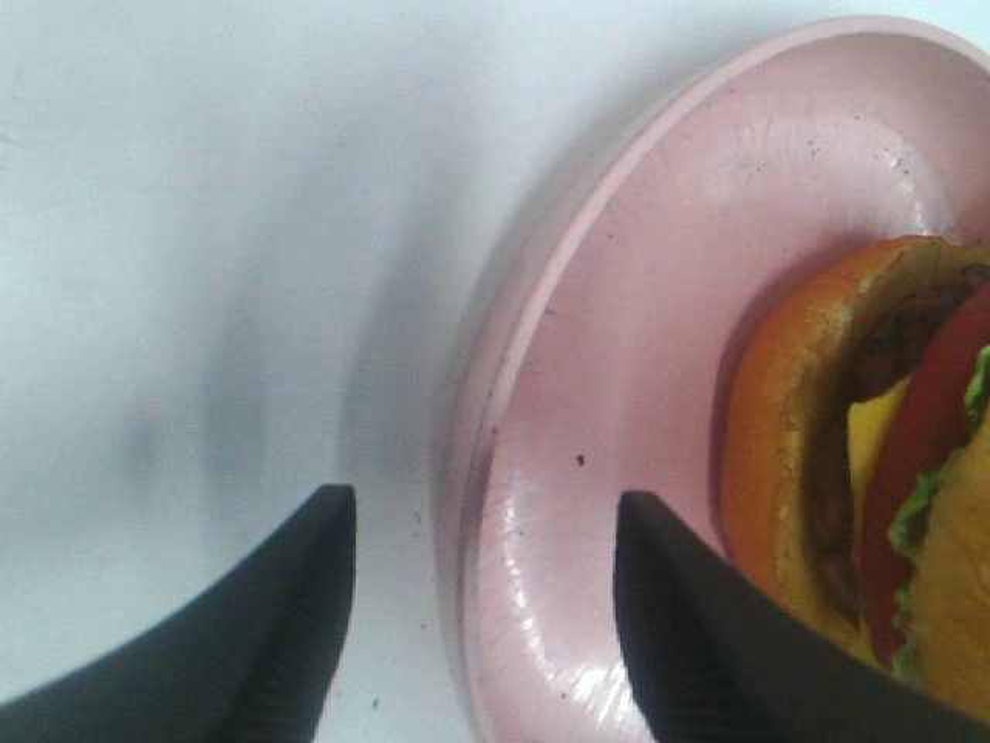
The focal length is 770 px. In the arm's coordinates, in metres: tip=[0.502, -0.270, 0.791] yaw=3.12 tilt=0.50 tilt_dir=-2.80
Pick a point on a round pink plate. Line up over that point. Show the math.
Round pink plate: pixel (648, 231)
Going straight down, the gripper lands at: (406, 466)
Error right in the picture ≈ 0.054 m
Error up in the picture ≈ 0.046 m
Picture right, in the arm's axes = (cos(yaw), sin(yaw)) = (cos(3.12), sin(3.12)) = (-1.000, 0.022)
Picture up, in the arm's axes = (-sin(yaw), cos(yaw)) = (-0.022, -1.000)
Move = error right × picture right + error up × picture up = 0.054 × (-1.000, 0.022) + 0.046 × (-0.022, -1.000) = (-0.055, -0.045) m
Target = tip + move = (0.502, -0.270) + (-0.055, -0.045) = (0.447, -0.315) m
Distance to move = √((-0.055)² + (-0.045)²) = 0.071 m
Already lined up (within 0.02 m)? 0.071 ≥ 0.02, so no
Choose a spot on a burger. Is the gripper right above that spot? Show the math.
Burger: pixel (867, 465)
Going straight down, the gripper lands at: (406, 466)
Error right in the picture ≈ 0.086 m
Error up in the picture ≈ 0.000 m
Picture right, in the arm's axes = (cos(yaw), sin(yaw)) = (cos(3.12), sin(3.12)) = (-1.000, 0.022)
Picture up, in the arm's axes = (-sin(yaw), cos(yaw)) = (-0.022, -1.000)
Move = error right × picture right + error up × picture up = 0.086 × (-1.000, 0.022) + 0.000 × (-0.022, -1.000) = (-0.086, 0.002) m
Target = tip + move = (0.502, -0.270) + (-0.086, 0.002) = (0.416, -0.268) m
Distance to move = √((-0.086)² + 0.002²) = 0.086 m
Lined up (within 0.02 m)? 0.086 ≥ 0.02, so no
